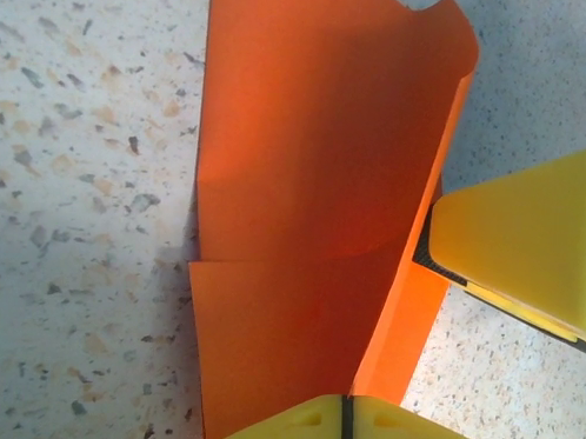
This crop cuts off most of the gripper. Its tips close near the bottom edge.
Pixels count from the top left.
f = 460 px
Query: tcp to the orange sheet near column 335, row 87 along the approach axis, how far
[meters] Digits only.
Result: 0.076
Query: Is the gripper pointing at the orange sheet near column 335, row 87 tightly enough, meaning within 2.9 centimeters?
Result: No
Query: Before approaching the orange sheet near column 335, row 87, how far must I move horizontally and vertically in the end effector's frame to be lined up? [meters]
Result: 0.005 to the left, then 0.055 up
